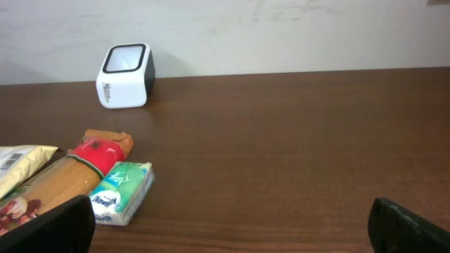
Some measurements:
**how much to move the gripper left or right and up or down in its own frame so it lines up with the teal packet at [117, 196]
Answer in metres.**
Left by 0.121 m, down by 0.139 m

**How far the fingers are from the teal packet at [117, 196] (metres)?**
About 0.244 m

